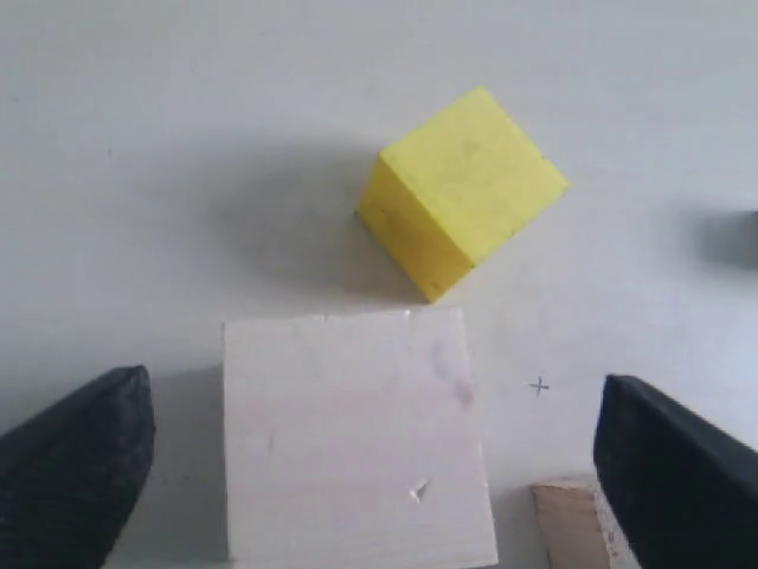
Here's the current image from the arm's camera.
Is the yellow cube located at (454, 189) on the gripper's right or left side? right
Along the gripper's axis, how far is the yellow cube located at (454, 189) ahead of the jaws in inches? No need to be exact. 5
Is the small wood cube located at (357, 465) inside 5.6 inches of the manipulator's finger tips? yes
